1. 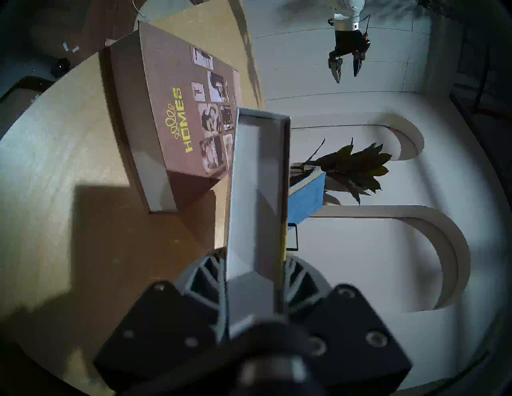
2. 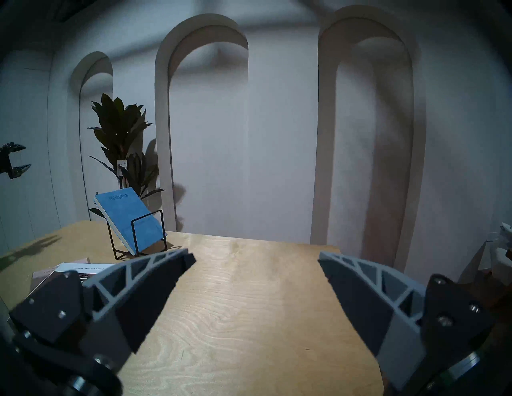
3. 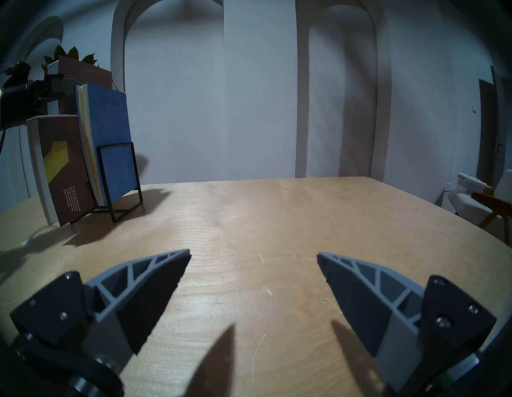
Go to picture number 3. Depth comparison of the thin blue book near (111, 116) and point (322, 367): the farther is the thin blue book near (111, 116).
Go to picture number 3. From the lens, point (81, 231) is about 0.31m away.
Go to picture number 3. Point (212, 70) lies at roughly 1.36m from the camera.
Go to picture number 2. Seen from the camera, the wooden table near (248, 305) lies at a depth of 0.40m.
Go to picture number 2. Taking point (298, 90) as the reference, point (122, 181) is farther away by 0.25m.
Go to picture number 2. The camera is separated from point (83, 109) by 1.88m.
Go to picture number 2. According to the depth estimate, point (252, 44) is 1.28m from the camera.
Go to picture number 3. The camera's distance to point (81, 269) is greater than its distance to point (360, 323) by 0.13m.
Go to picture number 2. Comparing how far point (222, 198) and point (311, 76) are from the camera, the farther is point (222, 198).
